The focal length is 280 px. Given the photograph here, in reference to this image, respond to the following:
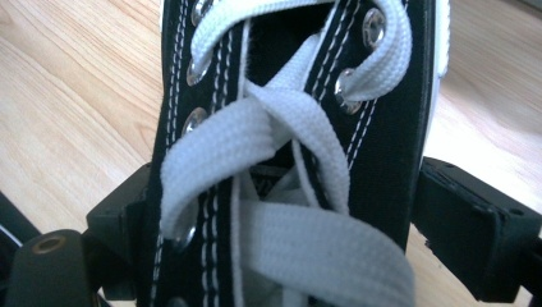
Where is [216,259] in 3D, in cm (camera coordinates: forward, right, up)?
(5.1, -1.0, -1.9)

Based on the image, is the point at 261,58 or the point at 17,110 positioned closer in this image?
the point at 261,58

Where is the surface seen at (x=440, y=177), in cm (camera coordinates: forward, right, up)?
(8.0, 4.9, -0.7)

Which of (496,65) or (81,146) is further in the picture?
(81,146)

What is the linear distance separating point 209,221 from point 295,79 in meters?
0.04

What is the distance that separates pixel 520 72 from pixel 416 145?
130 millimetres

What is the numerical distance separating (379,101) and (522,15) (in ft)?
0.49

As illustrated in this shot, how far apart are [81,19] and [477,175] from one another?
0.28m

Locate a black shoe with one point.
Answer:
(281, 159)

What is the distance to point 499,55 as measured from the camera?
0.495ft

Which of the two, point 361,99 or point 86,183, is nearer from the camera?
point 361,99

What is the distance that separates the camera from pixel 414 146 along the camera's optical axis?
0.07 meters

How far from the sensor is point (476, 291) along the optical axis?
6.8 centimetres

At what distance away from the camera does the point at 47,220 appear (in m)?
0.19

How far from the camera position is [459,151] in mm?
150

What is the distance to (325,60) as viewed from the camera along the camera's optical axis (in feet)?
0.20

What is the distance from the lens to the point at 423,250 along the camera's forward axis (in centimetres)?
14.8

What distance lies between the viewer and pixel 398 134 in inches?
2.79

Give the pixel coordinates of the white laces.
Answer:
(301, 128)
